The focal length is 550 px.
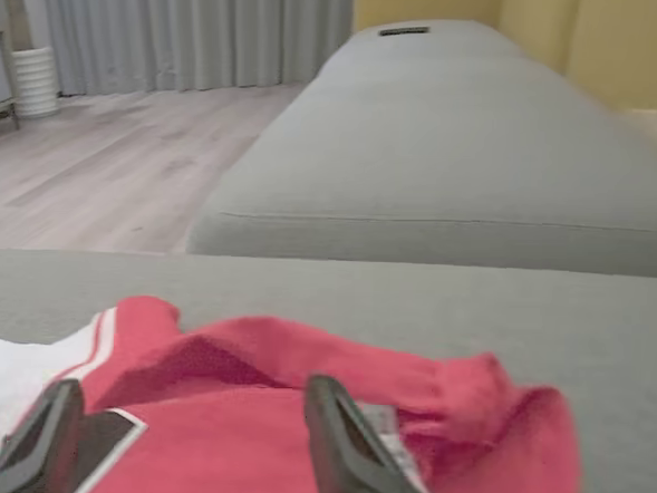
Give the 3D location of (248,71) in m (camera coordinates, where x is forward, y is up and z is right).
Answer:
(3.788, 1.120, -0.532)

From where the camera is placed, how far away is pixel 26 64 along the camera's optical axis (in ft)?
10.013

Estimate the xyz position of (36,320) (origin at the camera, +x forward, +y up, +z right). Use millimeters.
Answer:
(308, -42, -177)

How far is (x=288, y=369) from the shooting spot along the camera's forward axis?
21.2cm

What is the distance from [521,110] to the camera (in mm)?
915

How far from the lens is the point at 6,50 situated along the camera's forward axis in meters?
2.771

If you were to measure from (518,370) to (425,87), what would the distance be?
2.855 ft

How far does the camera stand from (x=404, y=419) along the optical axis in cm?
19.9

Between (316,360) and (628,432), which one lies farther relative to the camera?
(628,432)

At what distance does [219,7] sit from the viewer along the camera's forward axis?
3.656 meters

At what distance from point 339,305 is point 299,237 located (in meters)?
0.281

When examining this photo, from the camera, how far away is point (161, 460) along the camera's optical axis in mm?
162

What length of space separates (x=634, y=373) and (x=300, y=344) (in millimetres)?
163

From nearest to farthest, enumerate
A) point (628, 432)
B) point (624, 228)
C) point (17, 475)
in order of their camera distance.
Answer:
point (17, 475)
point (628, 432)
point (624, 228)

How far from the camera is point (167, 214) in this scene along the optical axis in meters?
1.606

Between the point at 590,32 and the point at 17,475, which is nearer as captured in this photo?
the point at 17,475

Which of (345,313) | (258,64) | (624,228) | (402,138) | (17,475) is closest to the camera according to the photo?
(17,475)

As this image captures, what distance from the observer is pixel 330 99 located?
105.2 centimetres

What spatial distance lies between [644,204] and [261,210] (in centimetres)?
36.8

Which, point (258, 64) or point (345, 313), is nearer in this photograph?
point (345, 313)

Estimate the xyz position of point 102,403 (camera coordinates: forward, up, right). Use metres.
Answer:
(0.187, -0.057, -0.082)

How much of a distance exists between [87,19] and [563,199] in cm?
393.8

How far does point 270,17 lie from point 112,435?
3.788m
